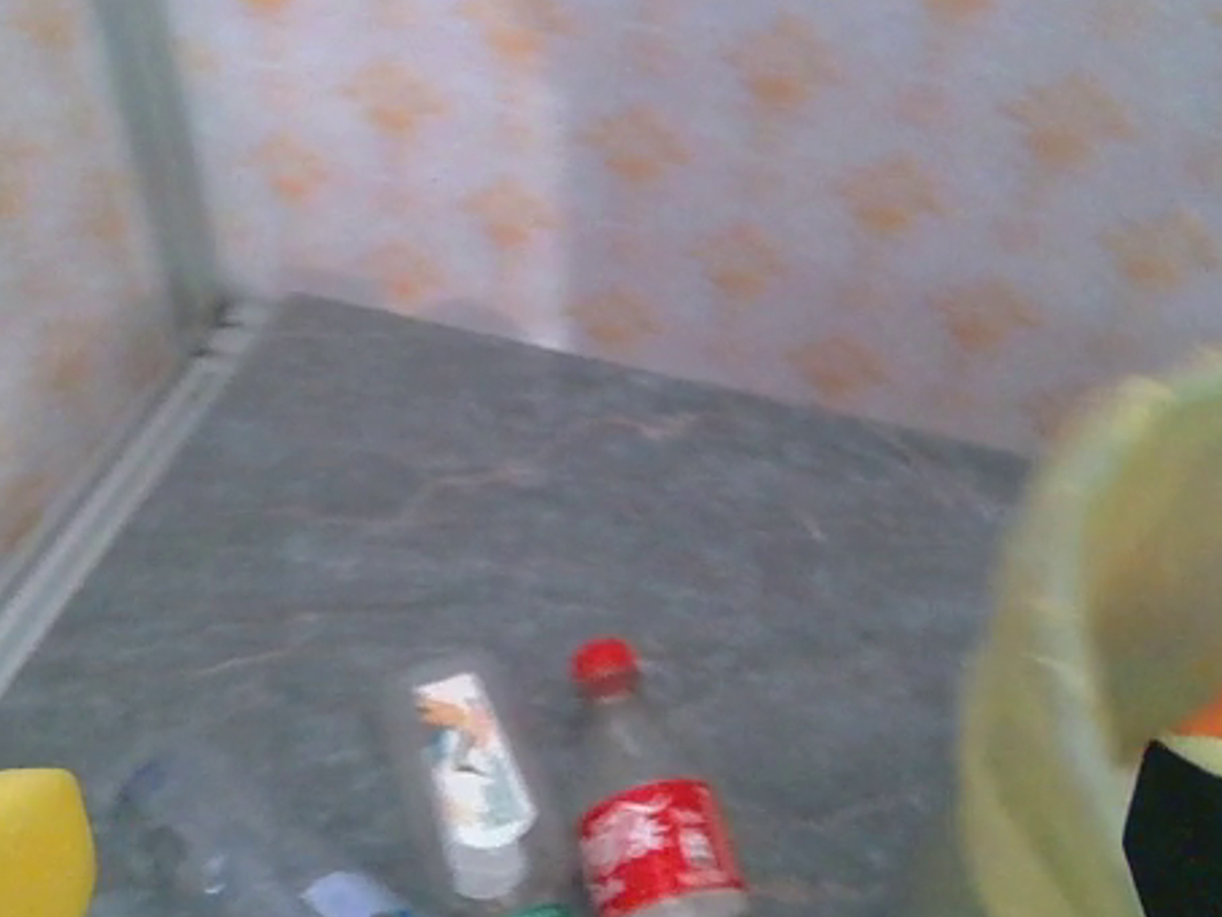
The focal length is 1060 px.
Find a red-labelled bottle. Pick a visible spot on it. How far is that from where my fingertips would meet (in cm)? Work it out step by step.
Where the fingertips would meet: pixel (604, 797), depth: about 9.4 cm
Red-labelled bottle: pixel (662, 867), depth: about 41.1 cm
Forward = object depth - fingertip depth = 41.1 - 9.4 = 31.7 cm
Right of the fingertips: about 2.6 cm
Down from the fingertips: about 14.5 cm
Total distance = sqrt(forward^2 + right^2 + down^2) = sqrt(31.7^2 + 2.6^2 + 14.5^2) = 35.0 cm
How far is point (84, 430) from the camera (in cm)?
66.6
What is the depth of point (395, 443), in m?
0.636
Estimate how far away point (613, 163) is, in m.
0.602
